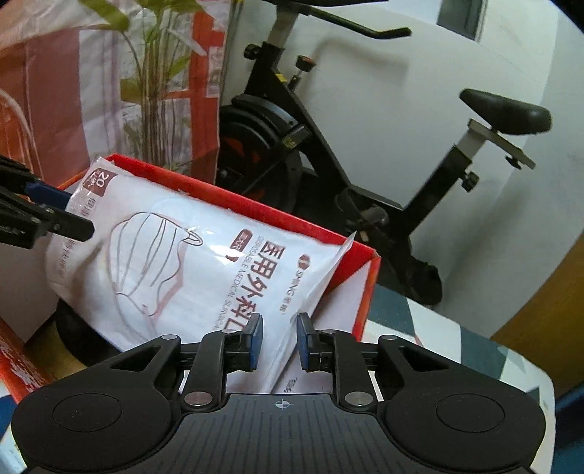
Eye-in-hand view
[request] What is the distance between the camera and the spot at x=155, y=451?
[reply] The image puts the spot at x=155, y=451 at a depth of 0.038 m.
[request] what is distance of the spot at x=154, y=452 to the camera
[reply] From where the picture was taken, the spot at x=154, y=452 is about 0.038 m away.
[request] Please report the distance between the lens and the spot at x=92, y=76.
[reply] In camera coordinates, the spot at x=92, y=76 has a depth of 0.338 m.
[request] Compare the spot at x=461, y=142 with the spot at x=440, y=255: which one is closer to the camera?
[reply] Comparing the spot at x=461, y=142 and the spot at x=440, y=255, the smaller distance from the camera belongs to the spot at x=461, y=142.
